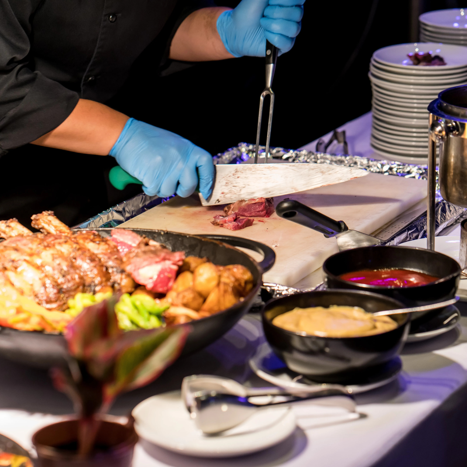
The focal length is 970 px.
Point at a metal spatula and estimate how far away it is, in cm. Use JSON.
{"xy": [324, 225], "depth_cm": 139.9}
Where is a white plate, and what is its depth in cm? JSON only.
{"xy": [190, 441], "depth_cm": 99.9}
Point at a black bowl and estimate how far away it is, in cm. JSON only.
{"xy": [334, 350], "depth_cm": 104.3}
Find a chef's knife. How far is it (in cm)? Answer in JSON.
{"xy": [260, 180], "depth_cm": 169.2}
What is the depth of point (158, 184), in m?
1.74
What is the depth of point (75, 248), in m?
1.20
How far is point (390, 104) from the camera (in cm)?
214.9
